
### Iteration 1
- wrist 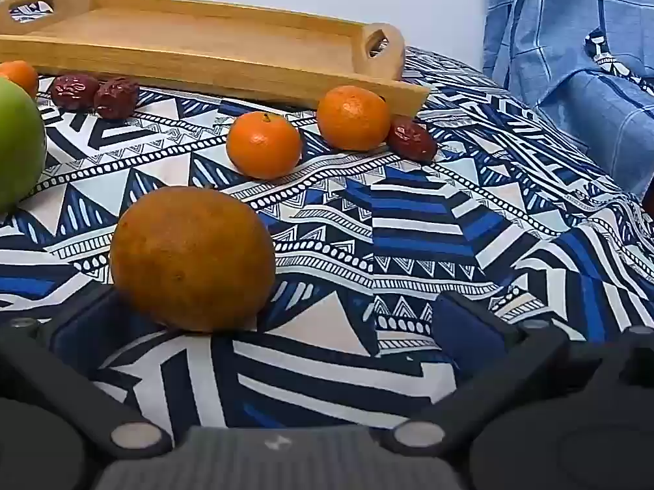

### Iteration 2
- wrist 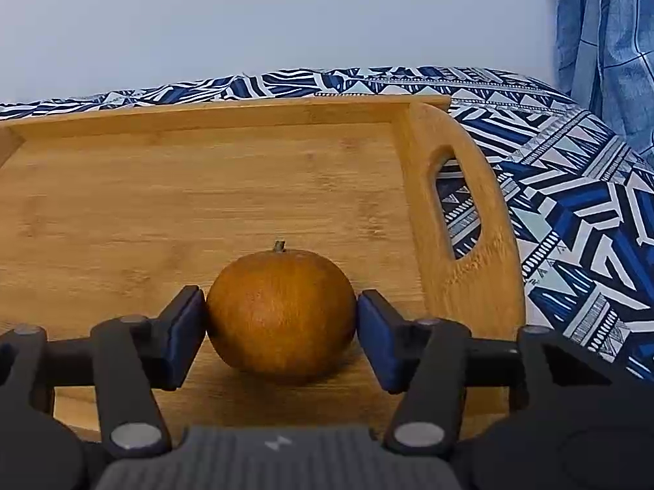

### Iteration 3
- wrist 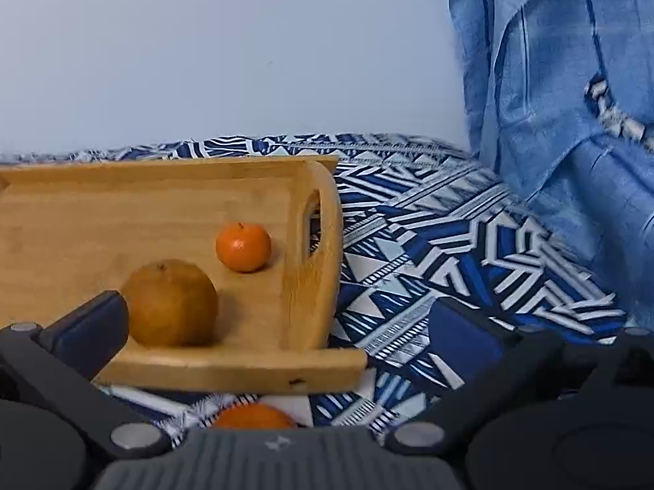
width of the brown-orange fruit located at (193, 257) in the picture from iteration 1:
1.9 inches
